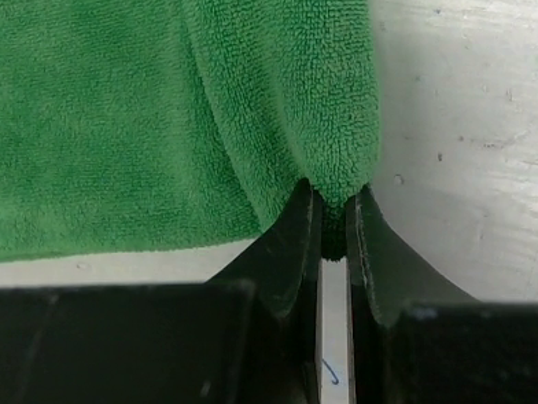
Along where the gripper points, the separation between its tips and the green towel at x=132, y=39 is 4.4 centimetres.
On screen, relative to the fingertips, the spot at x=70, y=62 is higher.
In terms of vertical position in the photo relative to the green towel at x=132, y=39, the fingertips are further down.
